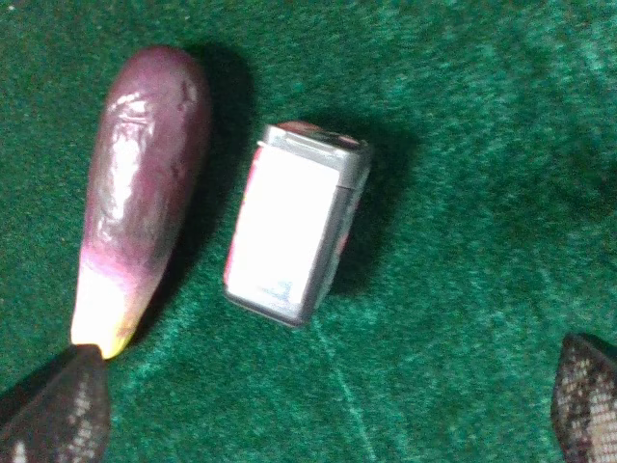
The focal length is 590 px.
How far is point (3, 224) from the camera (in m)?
0.304
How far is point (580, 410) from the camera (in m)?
0.104
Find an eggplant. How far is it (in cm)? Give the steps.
Location: (152, 135)
Opposite edges: (87, 187), (184, 215)
Size in pixels = sqrt((184 - 87)^2 + (215 - 187)^2) = 101 px
Real size ≈ 4.2 cm
Distance from the camera = focal length * real size / size in pixels = 590 * 4.2 / 101 = 24.5 cm
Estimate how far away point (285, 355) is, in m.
0.297
